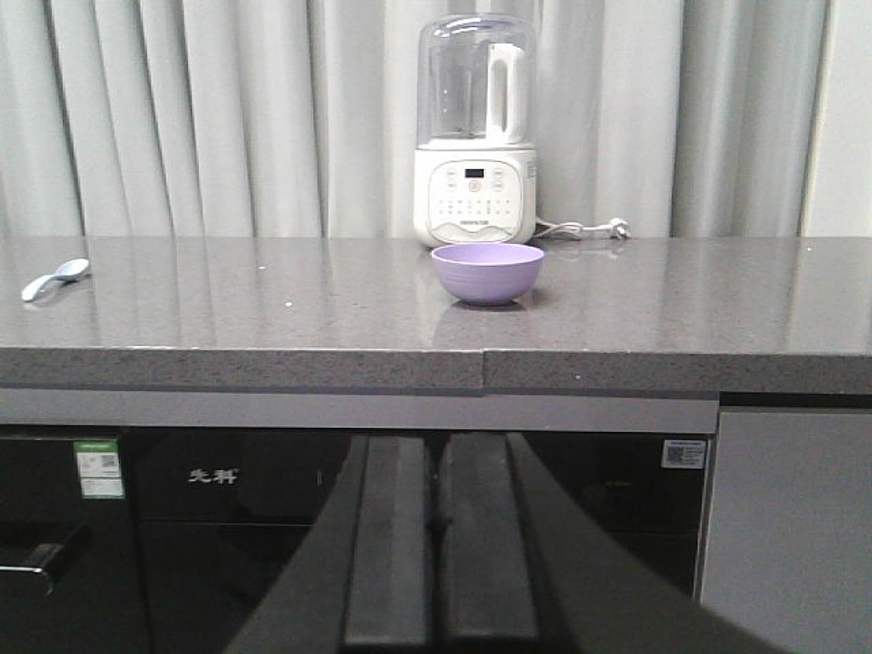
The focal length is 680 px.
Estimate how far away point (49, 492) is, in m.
0.718
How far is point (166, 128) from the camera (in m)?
1.249
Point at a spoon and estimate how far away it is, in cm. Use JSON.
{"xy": [71, 271], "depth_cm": 93.7}
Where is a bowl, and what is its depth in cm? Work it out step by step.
Location: (483, 273)
Edges: (438, 273), (538, 273)
Apparent span = 538 − 438 = 100 px
True span ≈ 11.5 cm
Distance = focal length × true span ÷ apparent span = 680 × 11.5 ÷ 100 = 78.2 cm
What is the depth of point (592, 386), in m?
0.649
